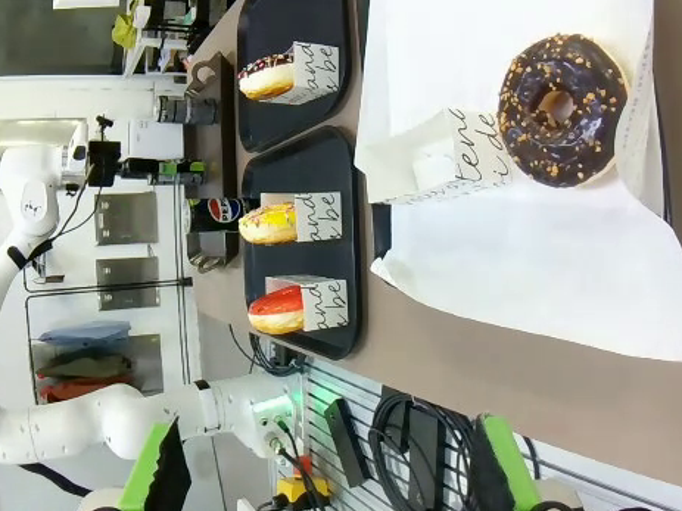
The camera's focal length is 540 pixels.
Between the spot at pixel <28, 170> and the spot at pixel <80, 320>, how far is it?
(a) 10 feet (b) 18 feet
(a)

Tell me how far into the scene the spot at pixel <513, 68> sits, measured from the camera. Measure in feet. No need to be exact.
1 foot.

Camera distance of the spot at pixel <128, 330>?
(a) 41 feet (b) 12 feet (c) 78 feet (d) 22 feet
(b)

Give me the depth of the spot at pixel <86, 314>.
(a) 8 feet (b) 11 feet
(b)

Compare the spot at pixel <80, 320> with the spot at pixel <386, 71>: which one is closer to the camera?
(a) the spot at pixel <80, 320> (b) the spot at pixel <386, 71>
(b)

